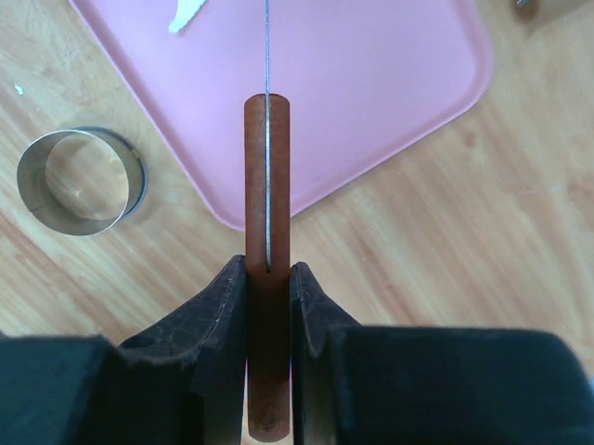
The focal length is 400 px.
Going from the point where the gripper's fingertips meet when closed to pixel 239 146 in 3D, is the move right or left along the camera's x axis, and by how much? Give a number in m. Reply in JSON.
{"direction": "left", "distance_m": 0.030}

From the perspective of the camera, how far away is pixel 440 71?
283 millimetres

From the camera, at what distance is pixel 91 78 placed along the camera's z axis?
0.841 ft

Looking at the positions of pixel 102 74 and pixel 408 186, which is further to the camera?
pixel 408 186

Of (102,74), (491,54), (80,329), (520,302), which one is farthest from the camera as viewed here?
(520,302)

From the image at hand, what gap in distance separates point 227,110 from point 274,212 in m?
0.174

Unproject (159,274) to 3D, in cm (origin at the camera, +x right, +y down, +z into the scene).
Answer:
(-10.4, 3.9, 29.7)

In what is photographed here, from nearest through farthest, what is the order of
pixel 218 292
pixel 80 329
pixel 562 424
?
pixel 562 424 < pixel 218 292 < pixel 80 329

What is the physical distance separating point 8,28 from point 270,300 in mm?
266

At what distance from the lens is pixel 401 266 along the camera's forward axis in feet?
1.050

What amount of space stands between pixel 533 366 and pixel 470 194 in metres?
0.302

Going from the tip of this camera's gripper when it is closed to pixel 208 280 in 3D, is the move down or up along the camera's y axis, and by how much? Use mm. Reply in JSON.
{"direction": "down", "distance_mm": 27}

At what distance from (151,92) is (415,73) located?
0.598 ft

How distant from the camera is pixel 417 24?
27.3 cm

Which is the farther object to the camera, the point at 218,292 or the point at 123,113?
the point at 123,113

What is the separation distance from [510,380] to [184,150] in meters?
0.268

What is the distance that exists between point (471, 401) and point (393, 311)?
1.021 feet

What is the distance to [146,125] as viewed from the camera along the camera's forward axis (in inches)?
10.57

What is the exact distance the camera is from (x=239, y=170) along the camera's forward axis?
283 mm

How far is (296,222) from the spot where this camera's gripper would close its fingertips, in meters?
0.152

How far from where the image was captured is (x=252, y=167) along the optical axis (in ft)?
0.390

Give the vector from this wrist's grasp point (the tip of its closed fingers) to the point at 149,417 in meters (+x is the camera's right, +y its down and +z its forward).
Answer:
(-0.004, 0.001, -0.113)

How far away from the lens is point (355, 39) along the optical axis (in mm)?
270

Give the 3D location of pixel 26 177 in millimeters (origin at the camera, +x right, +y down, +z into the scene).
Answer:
(-168, -28, 241)

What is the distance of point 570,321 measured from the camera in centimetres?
35.5

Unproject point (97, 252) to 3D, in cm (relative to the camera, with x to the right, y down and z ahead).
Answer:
(-14.6, 2.2, 28.6)

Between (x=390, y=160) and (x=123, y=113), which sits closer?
(x=123, y=113)
